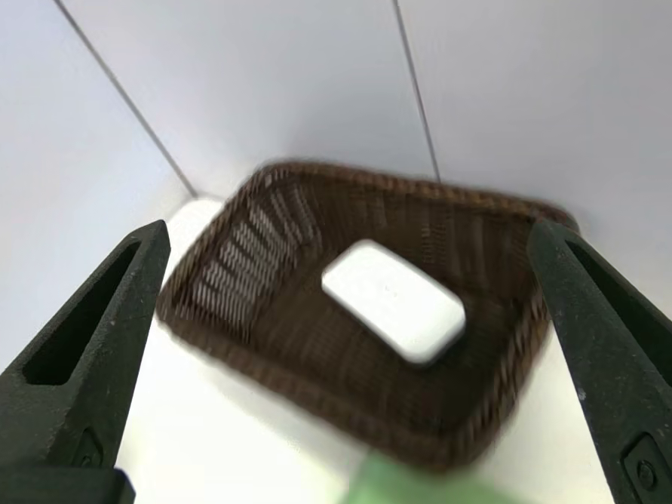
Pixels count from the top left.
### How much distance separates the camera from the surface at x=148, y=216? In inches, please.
25.6 in

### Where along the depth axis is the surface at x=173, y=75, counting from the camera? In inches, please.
19.2 in

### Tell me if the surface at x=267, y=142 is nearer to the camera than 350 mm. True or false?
false

